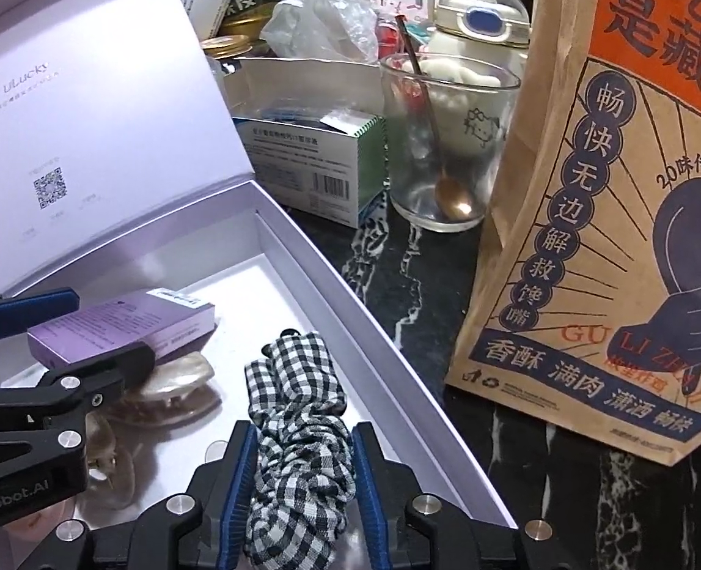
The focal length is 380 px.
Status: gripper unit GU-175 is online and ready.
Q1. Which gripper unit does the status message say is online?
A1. The status message says gripper unit GU-175 is online.

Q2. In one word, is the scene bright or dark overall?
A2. Bright

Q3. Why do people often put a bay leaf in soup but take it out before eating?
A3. It adds flavor while cooking but stays tough and unpleasant to chew.

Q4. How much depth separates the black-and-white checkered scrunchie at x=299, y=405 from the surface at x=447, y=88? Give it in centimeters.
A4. ~10.8 cm.

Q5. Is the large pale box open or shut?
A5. It is open.

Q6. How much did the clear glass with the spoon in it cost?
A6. I can't tell the glass's price from the photo.

